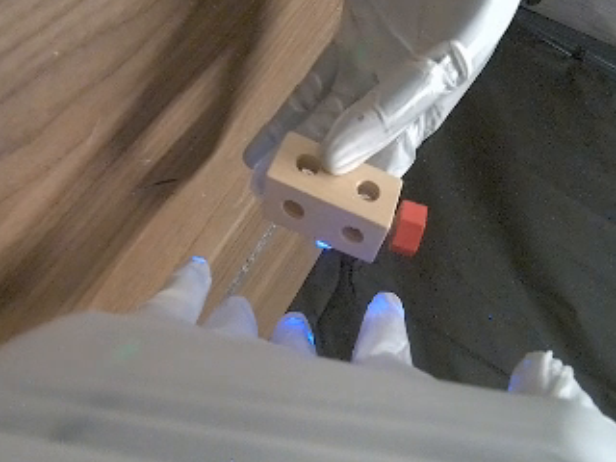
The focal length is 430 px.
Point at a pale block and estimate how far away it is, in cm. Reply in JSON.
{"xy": [328, 197], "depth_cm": 20.5}
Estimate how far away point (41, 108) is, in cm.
17.7
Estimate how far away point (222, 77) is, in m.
0.276
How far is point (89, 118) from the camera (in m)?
0.199
